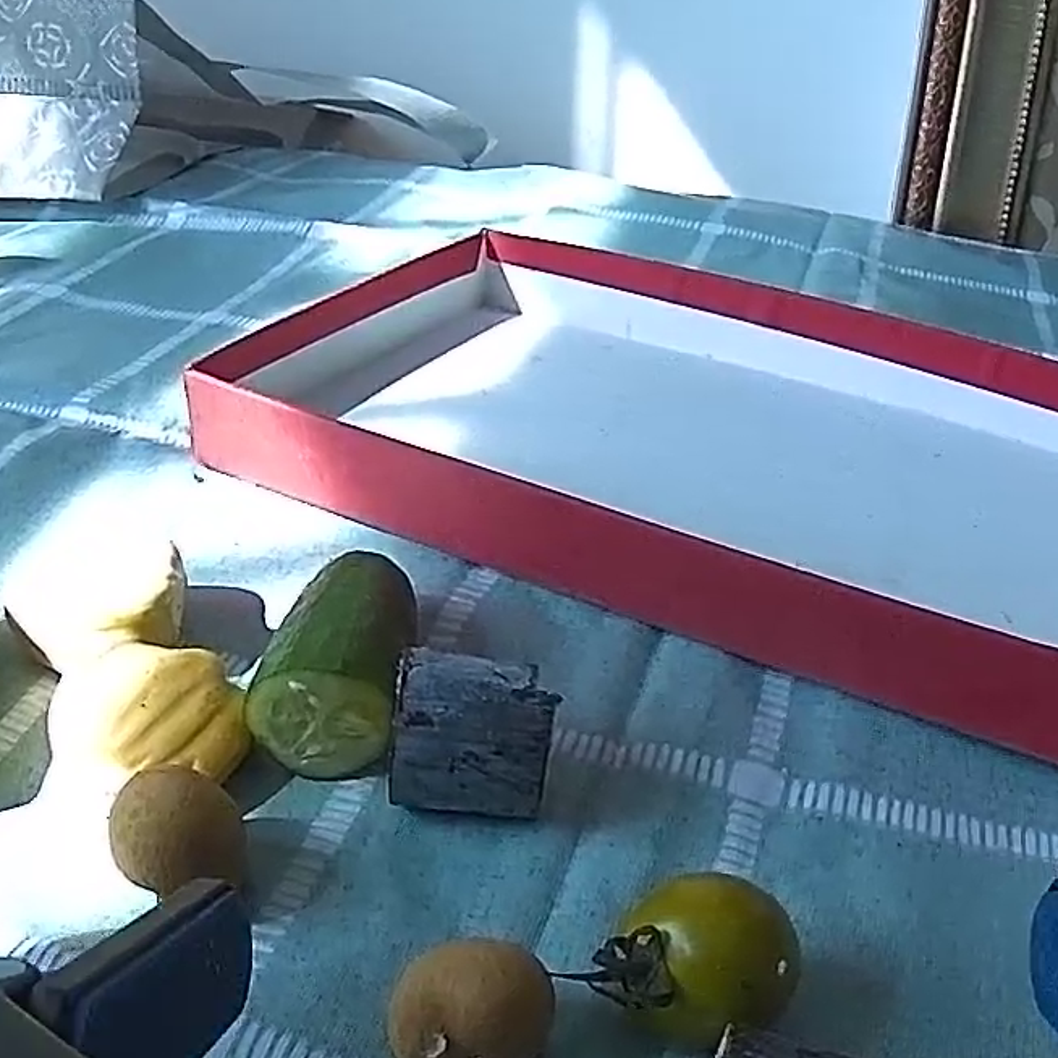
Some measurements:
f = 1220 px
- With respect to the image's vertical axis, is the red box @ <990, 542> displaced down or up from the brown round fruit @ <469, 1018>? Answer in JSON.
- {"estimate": "up"}
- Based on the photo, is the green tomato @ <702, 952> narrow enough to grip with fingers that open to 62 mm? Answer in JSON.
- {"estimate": true}
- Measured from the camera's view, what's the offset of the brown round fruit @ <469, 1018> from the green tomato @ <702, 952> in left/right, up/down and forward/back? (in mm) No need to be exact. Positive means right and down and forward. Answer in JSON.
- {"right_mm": -40, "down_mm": 10, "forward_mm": -10}
